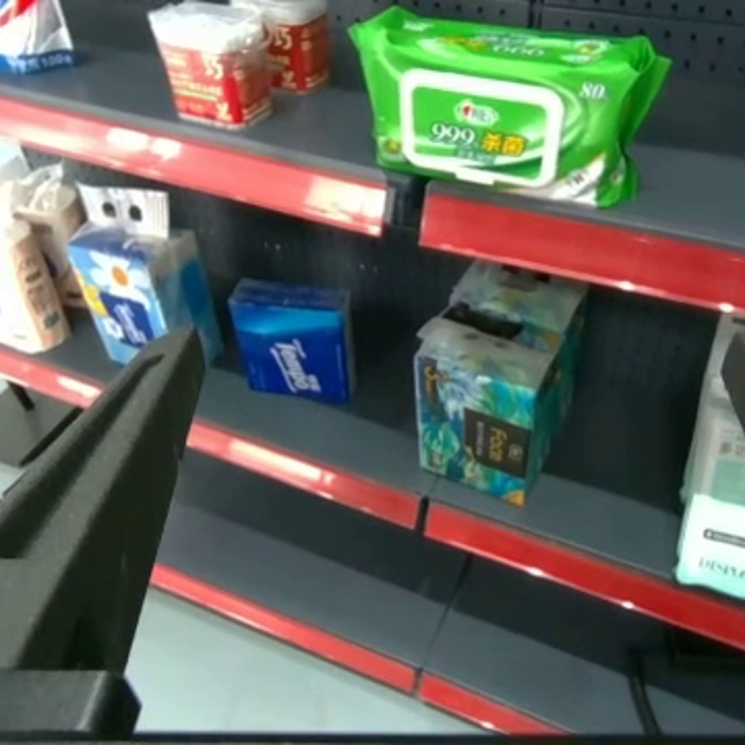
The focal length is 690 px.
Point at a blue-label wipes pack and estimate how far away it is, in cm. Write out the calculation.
Pixel: (290, 319)
Edge pixels: (237, 333), (349, 348)
Apparent size = sqrt((349 - 237)**2 + (348 - 333)**2) = 113 px
Real size ~ 13.8 cm
Distance from the camera = focal length * real size / apparent size = 690 * 13.8 / 113 = 84.3 cm
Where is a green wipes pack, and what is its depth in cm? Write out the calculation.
Pixel: (508, 104)
Edge pixels: (370, 90), (639, 124)
Apparent size = sqrt((639 - 370)**2 + (124 - 90)**2) = 271 px
Real size ~ 18.5 cm
Distance from the camera = focal length * real size / apparent size = 690 * 18.5 / 271 = 47.1 cm
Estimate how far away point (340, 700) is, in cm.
105.9
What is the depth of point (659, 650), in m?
1.007
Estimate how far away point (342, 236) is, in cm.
95.3
